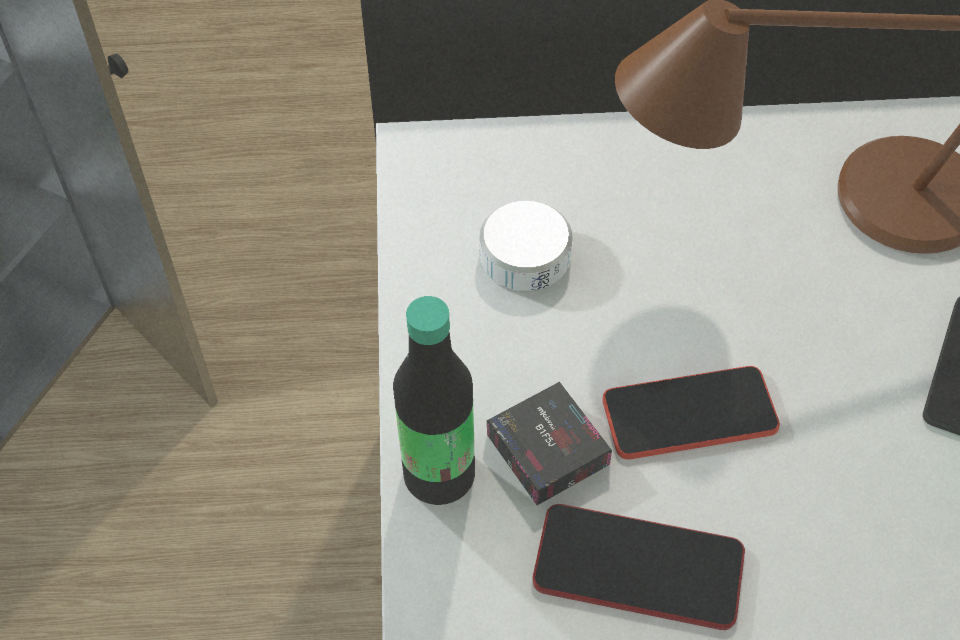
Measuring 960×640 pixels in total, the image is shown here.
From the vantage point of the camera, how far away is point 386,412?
3.750ft

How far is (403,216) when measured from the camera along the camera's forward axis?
4.157 feet

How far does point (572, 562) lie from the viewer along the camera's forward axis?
105.3cm

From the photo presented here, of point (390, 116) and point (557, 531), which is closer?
point (557, 531)

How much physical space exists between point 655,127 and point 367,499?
96.8cm

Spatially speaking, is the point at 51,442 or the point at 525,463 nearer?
the point at 525,463

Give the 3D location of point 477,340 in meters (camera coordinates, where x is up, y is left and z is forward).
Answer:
(-0.018, 0.002, 1.185)

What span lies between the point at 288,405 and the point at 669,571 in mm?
1033

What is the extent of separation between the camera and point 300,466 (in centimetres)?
192.2

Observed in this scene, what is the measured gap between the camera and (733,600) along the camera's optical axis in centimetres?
103.3

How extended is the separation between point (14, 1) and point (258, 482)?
29.53 inches

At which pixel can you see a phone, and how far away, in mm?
[640,566], 1050 mm

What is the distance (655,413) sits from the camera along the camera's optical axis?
3.708ft

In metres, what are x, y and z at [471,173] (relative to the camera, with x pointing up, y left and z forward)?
(0.143, 0.008, 1.297)

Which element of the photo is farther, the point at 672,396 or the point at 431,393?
the point at 672,396

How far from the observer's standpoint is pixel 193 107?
2.332 m

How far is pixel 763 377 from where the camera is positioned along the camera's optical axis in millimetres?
1152

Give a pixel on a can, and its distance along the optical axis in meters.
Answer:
(525, 245), 1.201 meters

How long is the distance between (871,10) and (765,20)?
40.9 centimetres
